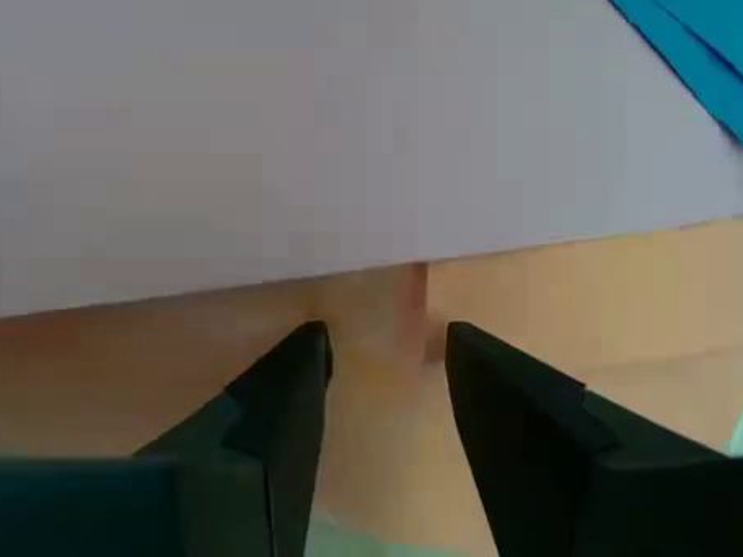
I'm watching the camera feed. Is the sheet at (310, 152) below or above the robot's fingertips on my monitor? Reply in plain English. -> In the 2D image, the sheet at (310, 152) is above the robot's fingertips.
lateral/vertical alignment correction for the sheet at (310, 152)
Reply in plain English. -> Translate 1.6 centimetres left and 4.1 centimetres up.
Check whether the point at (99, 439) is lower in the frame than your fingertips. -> Yes.
